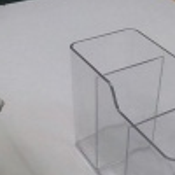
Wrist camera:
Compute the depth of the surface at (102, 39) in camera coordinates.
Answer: approx. 30.3 cm
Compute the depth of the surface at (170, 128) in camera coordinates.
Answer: approx. 26.6 cm
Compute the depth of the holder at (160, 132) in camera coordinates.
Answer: approx. 26.3 cm
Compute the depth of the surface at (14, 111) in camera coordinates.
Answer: approx. 39.0 cm
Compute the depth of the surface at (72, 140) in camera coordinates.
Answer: approx. 35.4 cm
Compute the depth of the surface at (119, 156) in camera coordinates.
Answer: approx. 26.7 cm
